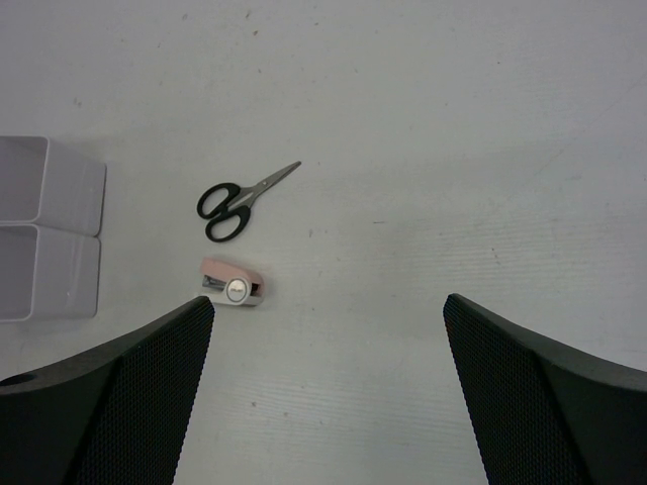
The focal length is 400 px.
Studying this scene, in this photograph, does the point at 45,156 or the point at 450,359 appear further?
the point at 45,156

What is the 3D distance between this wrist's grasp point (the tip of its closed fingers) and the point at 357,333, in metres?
0.187

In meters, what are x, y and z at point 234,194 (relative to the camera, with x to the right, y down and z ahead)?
(-0.095, -0.053, 0.389)

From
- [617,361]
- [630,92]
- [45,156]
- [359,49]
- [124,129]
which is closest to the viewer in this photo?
[617,361]

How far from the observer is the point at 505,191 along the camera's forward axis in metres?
0.304

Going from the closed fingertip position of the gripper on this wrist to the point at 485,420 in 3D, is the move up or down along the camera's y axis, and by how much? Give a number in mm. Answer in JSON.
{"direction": "down", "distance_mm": 31}

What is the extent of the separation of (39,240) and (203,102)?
8.47 inches

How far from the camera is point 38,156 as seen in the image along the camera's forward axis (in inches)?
16.96

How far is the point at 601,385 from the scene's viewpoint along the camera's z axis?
66mm

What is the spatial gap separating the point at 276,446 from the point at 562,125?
13.57 inches

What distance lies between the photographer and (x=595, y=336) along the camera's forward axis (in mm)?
268

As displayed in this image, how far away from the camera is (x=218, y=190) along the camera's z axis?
40.2 cm

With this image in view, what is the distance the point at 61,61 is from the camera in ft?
1.749

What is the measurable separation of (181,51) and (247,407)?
396 millimetres

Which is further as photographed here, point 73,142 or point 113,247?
point 73,142

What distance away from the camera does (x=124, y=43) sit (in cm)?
49.2

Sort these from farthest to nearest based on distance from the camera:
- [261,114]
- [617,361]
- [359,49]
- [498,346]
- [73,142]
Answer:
[73,142] → [261,114] → [359,49] → [617,361] → [498,346]

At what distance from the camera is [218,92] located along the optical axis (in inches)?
16.69

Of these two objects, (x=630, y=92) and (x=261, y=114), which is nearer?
(x=630, y=92)

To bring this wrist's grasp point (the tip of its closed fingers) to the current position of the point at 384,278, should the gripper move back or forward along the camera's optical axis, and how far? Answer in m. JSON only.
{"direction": "forward", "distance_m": 0.178}

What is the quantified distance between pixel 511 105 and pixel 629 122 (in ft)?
0.266

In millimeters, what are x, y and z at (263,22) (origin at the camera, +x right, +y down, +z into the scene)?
(-72, -239, 418)

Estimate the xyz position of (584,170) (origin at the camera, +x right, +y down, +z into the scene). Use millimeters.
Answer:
(184, -57, 287)

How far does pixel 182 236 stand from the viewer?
1.344 ft

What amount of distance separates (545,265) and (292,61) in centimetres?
29.9

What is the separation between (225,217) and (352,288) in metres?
0.147

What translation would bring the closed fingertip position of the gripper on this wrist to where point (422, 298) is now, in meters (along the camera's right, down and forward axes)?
(0.073, 0.021, 0.164)
